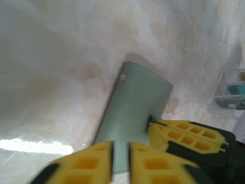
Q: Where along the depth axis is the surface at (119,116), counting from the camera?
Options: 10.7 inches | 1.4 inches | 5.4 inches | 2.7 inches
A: 5.4 inches
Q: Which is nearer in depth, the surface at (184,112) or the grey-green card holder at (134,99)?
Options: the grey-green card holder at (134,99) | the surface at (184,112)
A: the grey-green card holder at (134,99)
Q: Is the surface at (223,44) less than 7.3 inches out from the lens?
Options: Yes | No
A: No
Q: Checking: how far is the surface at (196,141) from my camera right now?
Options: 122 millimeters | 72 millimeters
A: 122 millimeters
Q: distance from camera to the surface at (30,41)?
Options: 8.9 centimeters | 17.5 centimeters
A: 8.9 centimeters
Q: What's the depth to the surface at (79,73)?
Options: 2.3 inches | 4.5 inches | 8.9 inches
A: 4.5 inches
